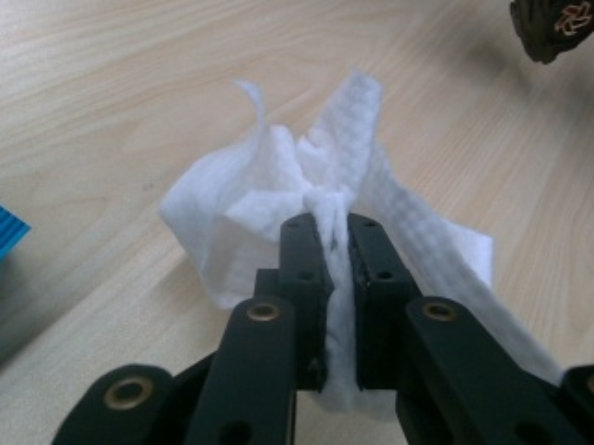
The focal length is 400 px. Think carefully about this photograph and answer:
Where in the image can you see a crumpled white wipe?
[268, 199]

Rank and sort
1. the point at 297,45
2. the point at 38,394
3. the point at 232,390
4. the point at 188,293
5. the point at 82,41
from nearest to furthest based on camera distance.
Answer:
the point at 232,390 → the point at 38,394 → the point at 188,293 → the point at 82,41 → the point at 297,45

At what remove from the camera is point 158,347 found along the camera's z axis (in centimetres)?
11.9

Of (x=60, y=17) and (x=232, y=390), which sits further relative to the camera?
(x=60, y=17)

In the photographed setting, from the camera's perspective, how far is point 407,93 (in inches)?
8.76

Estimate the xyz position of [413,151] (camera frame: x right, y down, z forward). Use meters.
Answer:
(0.057, -0.035, 0.199)

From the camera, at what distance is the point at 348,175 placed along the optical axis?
0.11 meters

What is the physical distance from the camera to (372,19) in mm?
252

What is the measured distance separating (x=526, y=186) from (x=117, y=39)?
21.3 centimetres

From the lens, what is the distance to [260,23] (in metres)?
0.21

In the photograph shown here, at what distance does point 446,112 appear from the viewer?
0.23 metres

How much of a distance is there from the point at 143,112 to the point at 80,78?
0.03 meters

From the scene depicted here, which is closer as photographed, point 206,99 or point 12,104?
point 12,104

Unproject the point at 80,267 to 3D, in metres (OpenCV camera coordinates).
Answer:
(-0.067, 0.014, 0.123)

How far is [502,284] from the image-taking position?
17.2 centimetres

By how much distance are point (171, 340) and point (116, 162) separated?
6.9 cm

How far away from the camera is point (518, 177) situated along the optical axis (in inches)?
8.44

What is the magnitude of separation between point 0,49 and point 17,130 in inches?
1.69
